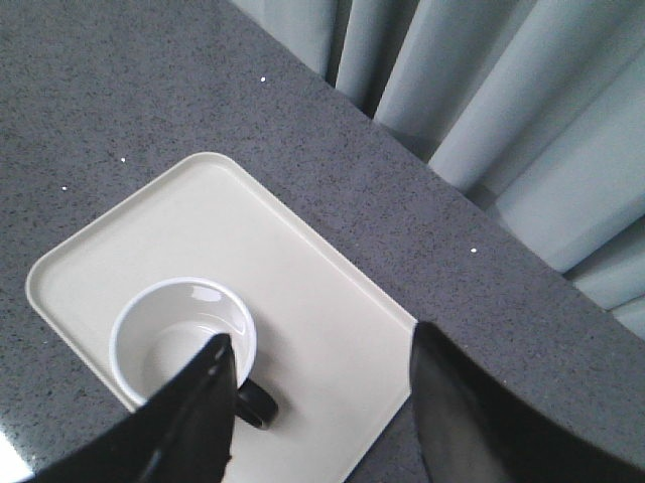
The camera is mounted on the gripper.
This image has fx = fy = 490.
Can you tell how much farther the camera is from the spot at (503, 190) than from the spot at (642, 44)?
167 mm
Which is farther away in this picture, the spot at (20, 445) or the spot at (442, 24)?
the spot at (442, 24)
The spot at (52, 330) and the spot at (426, 262): which of them is farther from the lens?
the spot at (426, 262)
